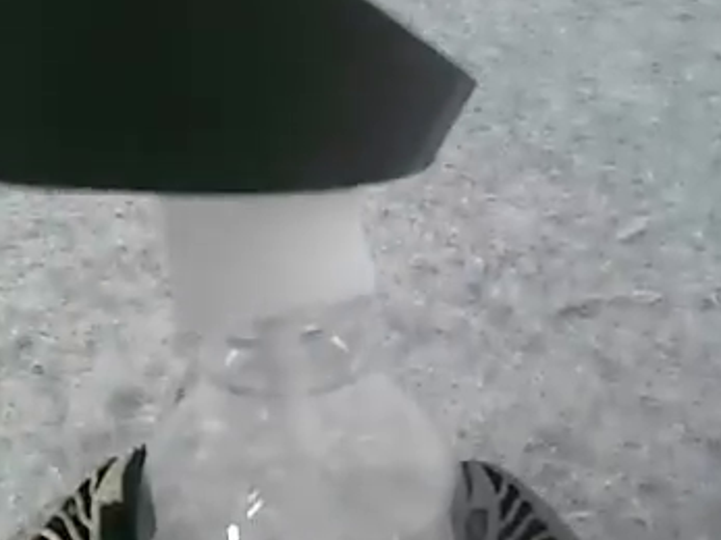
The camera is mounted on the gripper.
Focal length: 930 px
<question>Estimate the true distance between the spot at column 77, row 414 and the spot at column 474, row 430.</question>
<answer>Roughly 108 millimetres.</answer>
<question>The spot at column 709, row 217 and the spot at column 77, row 414: which one is nearer to the camera?</question>
<answer>The spot at column 77, row 414.</answer>
<question>Quick one: the spot at column 82, row 233 nearer the lens than the spot at column 474, row 430?</question>
<answer>No.</answer>
<question>Where along the depth axis is the spot at column 447, row 347, counting from the camera?</question>
<answer>Roughly 273 millimetres.</answer>
<question>The spot at column 61, row 360: less than 400 millimetres from camera?</question>
<answer>Yes.</answer>
